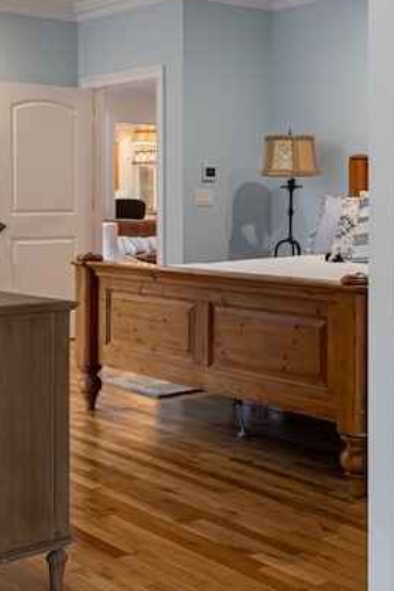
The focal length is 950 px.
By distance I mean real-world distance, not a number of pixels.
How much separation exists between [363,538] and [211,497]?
0.68 m

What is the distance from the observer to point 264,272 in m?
4.74

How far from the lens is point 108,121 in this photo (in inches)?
500

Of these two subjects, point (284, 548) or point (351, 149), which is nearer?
point (284, 548)

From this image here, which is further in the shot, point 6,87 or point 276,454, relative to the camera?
point 6,87

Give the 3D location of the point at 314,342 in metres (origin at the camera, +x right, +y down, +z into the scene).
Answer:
(0.51, 0.20, 4.19)

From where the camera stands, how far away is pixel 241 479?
416cm

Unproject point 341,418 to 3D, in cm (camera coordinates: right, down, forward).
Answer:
(60, 51, 406)

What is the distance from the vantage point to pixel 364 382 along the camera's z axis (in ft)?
13.0

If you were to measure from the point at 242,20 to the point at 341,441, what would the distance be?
151 inches

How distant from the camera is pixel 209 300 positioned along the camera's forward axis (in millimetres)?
4769

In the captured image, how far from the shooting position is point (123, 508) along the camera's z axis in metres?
3.76

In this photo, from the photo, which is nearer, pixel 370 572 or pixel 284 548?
pixel 370 572

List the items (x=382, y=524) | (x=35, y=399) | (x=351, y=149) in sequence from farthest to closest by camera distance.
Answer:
(x=351, y=149), (x=35, y=399), (x=382, y=524)

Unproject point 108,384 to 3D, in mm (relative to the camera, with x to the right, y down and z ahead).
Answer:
(-576, 567, 6175)

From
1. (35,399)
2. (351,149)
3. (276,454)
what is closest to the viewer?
(35,399)

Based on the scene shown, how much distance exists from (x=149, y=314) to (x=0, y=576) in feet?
7.23

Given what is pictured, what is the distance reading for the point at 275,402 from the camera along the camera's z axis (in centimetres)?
438

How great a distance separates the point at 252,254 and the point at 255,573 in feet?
14.5

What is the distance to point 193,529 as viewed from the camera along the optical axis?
3.54 m

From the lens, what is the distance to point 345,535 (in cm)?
350

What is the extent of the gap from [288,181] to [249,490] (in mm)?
3673

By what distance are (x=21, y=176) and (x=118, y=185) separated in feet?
20.5
